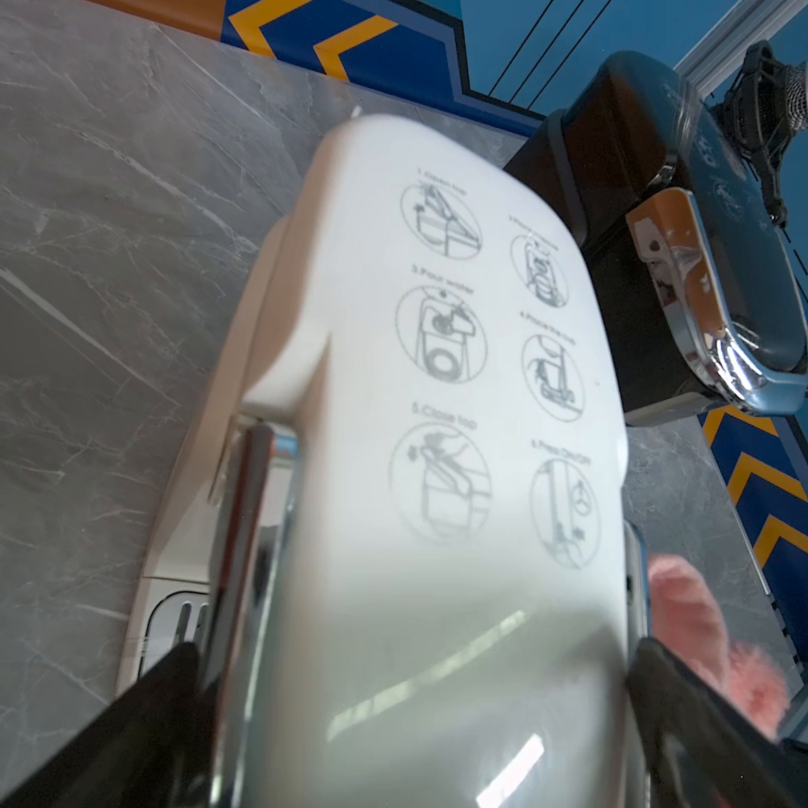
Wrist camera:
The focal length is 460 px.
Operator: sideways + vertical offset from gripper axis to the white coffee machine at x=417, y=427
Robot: 0.1 centimetres to the left; 4.6 centimetres up
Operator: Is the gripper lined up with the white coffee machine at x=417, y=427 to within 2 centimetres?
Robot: Nope
